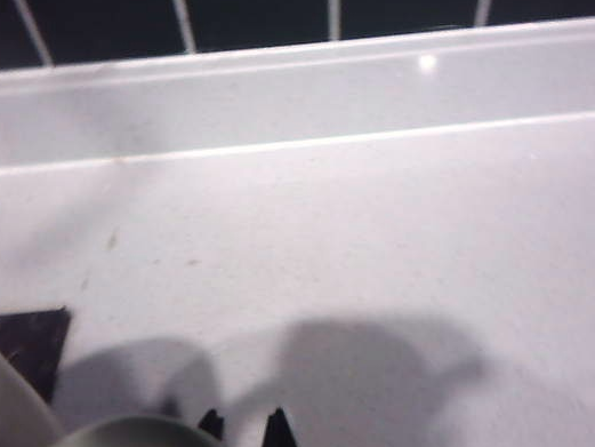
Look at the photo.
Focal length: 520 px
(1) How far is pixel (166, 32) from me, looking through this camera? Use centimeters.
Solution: 27.5 centimeters
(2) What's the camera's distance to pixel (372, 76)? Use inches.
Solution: 11.2 inches
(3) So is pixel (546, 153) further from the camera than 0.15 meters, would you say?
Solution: yes
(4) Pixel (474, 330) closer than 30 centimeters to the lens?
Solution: yes
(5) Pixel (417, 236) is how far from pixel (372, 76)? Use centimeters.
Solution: 9.2 centimeters
